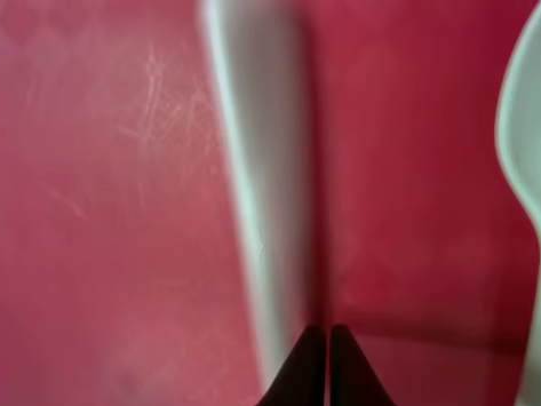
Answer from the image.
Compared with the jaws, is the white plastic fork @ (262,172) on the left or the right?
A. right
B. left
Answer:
B
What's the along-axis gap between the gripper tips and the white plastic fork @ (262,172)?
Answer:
0.6 in
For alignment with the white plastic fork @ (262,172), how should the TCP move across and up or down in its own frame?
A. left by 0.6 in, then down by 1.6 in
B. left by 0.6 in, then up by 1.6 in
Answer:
B
